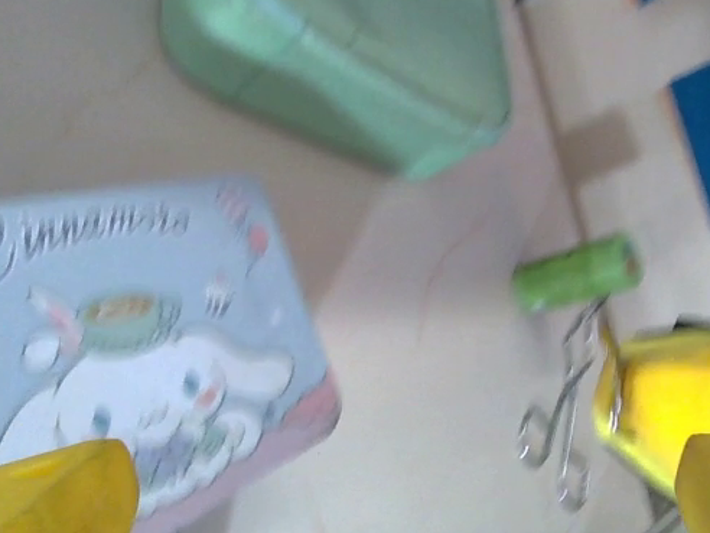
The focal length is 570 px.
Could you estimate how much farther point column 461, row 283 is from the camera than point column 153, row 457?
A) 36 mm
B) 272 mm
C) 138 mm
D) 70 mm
B) 272 mm
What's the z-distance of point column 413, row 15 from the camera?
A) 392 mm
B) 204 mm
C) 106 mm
A) 392 mm
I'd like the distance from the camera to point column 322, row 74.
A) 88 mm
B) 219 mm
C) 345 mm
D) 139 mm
C) 345 mm
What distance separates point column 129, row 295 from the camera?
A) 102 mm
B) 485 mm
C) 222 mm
C) 222 mm
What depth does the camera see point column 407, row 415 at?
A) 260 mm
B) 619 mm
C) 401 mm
C) 401 mm
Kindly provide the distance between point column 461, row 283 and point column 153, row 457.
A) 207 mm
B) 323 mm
B) 323 mm
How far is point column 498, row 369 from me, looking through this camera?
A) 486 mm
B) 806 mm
A) 486 mm
